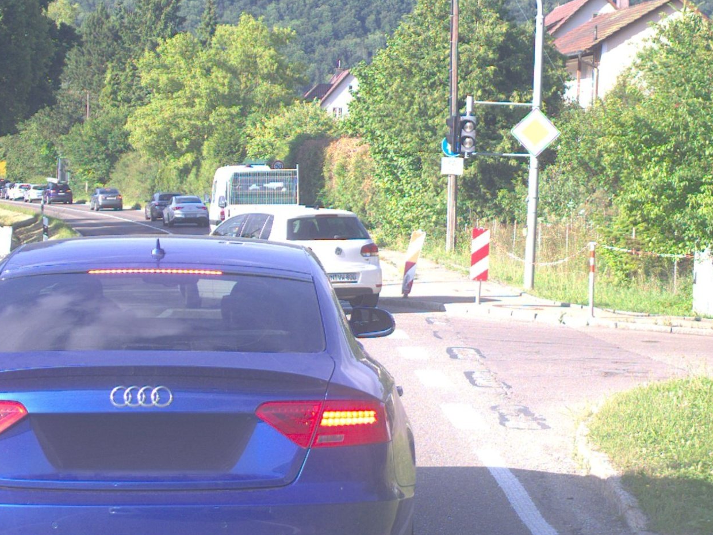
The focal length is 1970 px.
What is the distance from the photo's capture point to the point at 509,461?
11782 mm

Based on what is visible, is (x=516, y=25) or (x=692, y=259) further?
(x=516, y=25)

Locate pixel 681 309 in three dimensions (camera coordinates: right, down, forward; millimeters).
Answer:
(4896, 627, 29725)

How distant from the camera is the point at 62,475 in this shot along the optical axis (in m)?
6.04

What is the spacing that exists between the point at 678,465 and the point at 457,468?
139 cm

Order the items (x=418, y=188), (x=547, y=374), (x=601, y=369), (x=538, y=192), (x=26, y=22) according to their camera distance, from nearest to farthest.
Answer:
(x=547, y=374), (x=601, y=369), (x=538, y=192), (x=418, y=188), (x=26, y=22)

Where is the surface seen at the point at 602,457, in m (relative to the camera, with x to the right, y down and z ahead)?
(1.41, 1.08, 11.36)

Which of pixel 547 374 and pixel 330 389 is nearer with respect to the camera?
pixel 330 389

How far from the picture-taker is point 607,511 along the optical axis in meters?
10.1

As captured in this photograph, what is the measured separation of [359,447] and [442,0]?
164ft

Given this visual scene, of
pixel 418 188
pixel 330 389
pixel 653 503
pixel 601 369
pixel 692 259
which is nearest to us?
pixel 330 389

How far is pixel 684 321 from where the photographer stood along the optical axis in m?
26.8

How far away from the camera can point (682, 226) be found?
3115 centimetres

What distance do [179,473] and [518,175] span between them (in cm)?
4945

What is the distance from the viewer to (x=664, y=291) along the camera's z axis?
33.5 metres

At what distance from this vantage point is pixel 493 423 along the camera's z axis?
14.0 meters

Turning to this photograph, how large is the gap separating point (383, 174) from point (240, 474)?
64.1m

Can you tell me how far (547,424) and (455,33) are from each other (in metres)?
41.6

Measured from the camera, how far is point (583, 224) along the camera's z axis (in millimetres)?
44955

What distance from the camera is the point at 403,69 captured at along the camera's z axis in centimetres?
5622

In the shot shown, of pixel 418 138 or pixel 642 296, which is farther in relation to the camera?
pixel 418 138

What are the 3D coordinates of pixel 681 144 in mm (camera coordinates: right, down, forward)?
(4933, -1865, 29899)

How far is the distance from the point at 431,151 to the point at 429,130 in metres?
2.49
